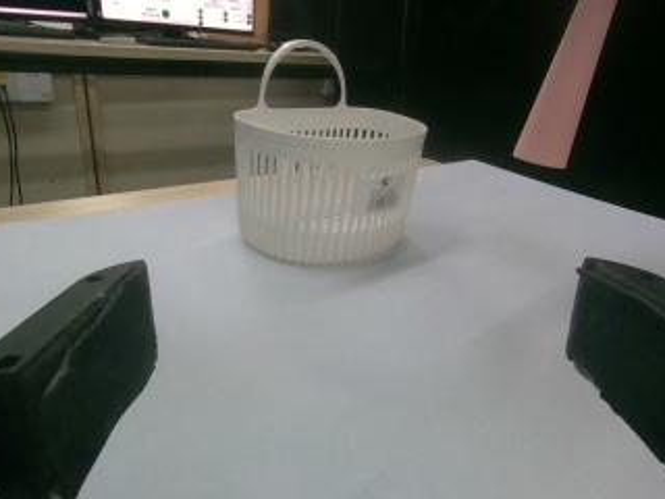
Depth order question: does the surface at (225, 414) come after the basket near (329, 188) going away from the camera?
Answer:
nope
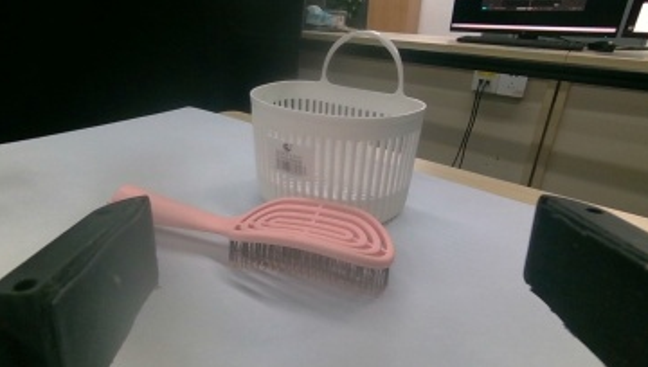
Depth order question: does the hairbrush near (312, 231) come after the surface at (256, 20) going away from the camera?
Answer:
nope
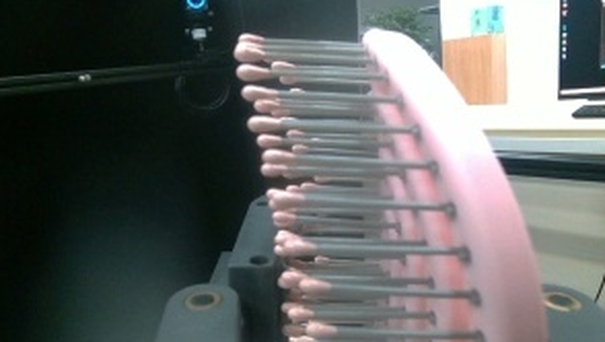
Depth order question: does the surface at (149, 1) come after the surface at (546, 21) going away from the camera?
Answer:
nope
